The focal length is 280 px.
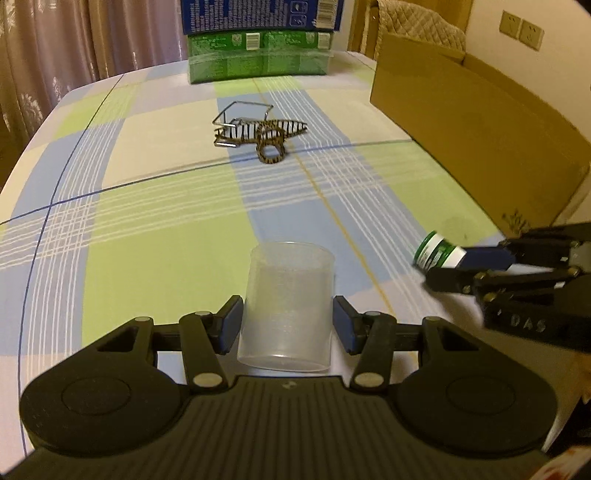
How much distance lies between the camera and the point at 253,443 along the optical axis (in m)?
0.041

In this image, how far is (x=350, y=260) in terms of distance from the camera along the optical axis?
20.9 centimetres

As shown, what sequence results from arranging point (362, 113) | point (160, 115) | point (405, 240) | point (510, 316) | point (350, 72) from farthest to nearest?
point (350, 72) > point (362, 113) > point (160, 115) > point (405, 240) > point (510, 316)

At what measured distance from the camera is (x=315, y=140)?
12.42 inches

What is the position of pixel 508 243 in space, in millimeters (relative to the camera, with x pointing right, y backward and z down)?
(161, -156, 6)

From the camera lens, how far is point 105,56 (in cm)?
88.6

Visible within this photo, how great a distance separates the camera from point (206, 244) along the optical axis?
210 millimetres

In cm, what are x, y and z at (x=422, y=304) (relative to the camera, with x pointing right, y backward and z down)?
(9.9, -18.5, 5.2)

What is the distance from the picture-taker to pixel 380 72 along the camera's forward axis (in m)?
0.358

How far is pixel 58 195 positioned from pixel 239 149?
22.5 cm

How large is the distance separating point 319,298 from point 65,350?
18.5 cm

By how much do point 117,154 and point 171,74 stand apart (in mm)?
301

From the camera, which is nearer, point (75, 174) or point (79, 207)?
point (79, 207)

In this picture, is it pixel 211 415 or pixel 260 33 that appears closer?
pixel 211 415

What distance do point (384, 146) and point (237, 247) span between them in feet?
0.759

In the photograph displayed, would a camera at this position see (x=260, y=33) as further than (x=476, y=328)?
Yes

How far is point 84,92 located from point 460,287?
28.59 inches

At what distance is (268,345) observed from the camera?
0.126m

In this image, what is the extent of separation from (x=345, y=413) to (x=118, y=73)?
155.9cm

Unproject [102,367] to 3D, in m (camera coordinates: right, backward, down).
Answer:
(-0.050, -0.055, 0.036)

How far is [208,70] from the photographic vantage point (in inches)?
16.02

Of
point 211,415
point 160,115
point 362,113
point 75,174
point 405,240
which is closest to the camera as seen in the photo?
point 211,415

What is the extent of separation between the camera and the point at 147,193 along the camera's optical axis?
0.243 m
